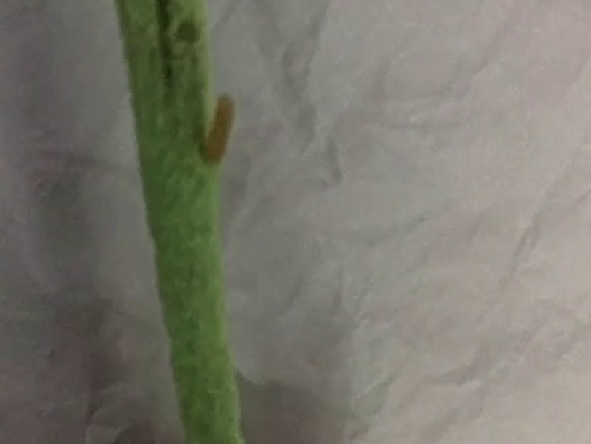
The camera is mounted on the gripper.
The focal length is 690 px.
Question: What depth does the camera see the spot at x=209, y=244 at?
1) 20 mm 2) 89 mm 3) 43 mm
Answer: 2

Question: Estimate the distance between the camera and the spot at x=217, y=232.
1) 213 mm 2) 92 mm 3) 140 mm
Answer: 2

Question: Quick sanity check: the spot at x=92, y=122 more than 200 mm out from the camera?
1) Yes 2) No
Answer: 2

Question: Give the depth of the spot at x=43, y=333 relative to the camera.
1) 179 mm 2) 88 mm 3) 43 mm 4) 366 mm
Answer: 2

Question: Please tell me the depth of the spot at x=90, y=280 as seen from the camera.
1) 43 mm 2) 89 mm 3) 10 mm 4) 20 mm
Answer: 2

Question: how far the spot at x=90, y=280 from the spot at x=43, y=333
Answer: 10 mm

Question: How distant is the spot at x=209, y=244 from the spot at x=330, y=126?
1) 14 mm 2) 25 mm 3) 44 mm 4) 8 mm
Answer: 2

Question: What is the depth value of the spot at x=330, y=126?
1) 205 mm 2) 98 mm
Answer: 2

